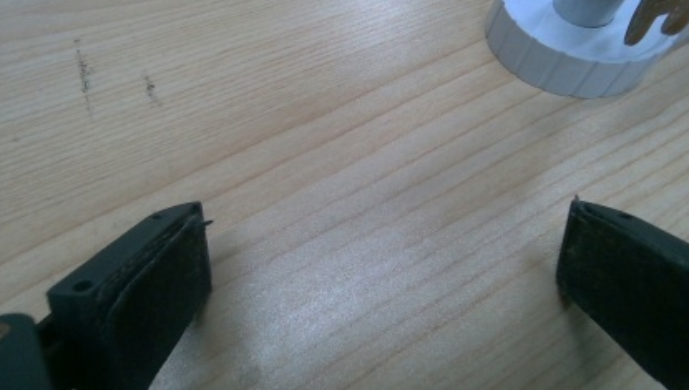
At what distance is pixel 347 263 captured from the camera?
9.7 cm

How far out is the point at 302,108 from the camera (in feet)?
0.39

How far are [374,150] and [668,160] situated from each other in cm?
9.0

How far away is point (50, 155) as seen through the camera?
11.3cm

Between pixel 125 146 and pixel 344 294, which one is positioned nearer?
pixel 344 294

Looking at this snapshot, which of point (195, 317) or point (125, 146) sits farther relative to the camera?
point (125, 146)

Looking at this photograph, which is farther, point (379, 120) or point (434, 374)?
point (379, 120)

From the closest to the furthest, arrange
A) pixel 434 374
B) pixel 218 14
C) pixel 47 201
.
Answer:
pixel 434 374, pixel 47 201, pixel 218 14

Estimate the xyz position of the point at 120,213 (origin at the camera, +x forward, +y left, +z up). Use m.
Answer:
(0.104, 0.065, -0.005)

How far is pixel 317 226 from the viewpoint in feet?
0.33

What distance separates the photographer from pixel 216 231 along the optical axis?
10.1 cm

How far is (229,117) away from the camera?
119 mm

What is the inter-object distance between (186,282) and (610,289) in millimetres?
85

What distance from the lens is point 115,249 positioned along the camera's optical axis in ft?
0.21

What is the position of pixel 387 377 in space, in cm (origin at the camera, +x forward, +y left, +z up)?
(8.4, -1.0, -4.3)

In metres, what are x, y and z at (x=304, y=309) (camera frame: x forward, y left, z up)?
(0.091, 0.010, -0.029)

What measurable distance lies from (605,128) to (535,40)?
0.04m

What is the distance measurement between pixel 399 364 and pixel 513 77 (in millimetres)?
102

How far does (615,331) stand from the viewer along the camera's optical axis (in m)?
0.07

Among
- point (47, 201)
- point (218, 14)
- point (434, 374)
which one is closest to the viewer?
point (434, 374)

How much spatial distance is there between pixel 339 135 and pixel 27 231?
94mm

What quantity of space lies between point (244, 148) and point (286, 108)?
0.065ft

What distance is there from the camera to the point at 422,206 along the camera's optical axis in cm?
10.4
